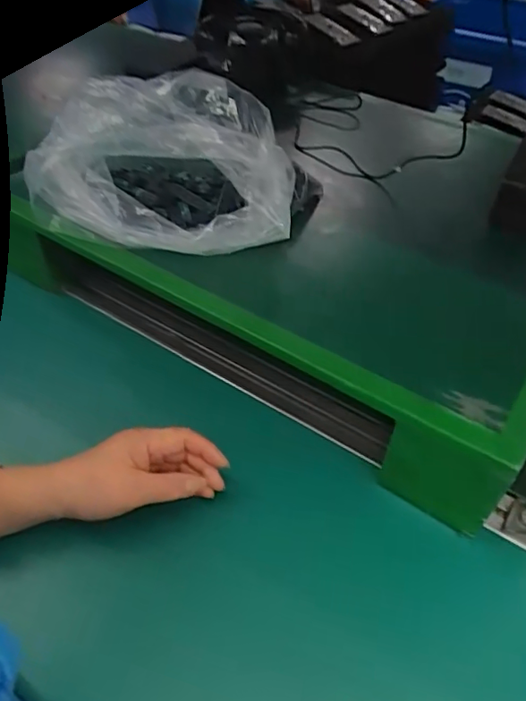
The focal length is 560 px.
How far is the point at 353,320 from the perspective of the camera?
0.727 metres

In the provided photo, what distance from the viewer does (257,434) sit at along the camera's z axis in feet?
1.781

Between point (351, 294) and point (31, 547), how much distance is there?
1.444ft

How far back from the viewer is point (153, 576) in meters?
0.486

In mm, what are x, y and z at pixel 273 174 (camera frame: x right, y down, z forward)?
(10, -167, 535)

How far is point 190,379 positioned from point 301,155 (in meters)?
0.327

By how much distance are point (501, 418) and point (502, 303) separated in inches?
9.28

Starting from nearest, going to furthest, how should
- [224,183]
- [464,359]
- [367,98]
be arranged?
[224,183]
[464,359]
[367,98]

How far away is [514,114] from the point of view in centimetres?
96.0

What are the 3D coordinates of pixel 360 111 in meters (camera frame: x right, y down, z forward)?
(0.139, -0.340, 0.800)

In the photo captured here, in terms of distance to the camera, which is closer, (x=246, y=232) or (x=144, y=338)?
(x=246, y=232)

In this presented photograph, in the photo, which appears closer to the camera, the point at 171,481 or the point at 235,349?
the point at 171,481

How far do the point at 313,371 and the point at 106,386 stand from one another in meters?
0.237

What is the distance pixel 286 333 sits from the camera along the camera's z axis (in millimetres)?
470

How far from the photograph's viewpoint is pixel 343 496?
486mm

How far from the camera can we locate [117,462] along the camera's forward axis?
445 millimetres

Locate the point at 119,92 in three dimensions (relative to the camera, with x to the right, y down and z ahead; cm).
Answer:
(-12.9, -23.2, 50.8)

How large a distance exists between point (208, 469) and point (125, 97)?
1.110 feet

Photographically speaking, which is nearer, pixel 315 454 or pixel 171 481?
pixel 171 481

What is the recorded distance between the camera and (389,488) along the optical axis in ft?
1.610

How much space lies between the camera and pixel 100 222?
55.2 cm

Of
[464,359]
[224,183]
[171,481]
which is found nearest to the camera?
[171,481]

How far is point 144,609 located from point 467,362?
46.2 cm
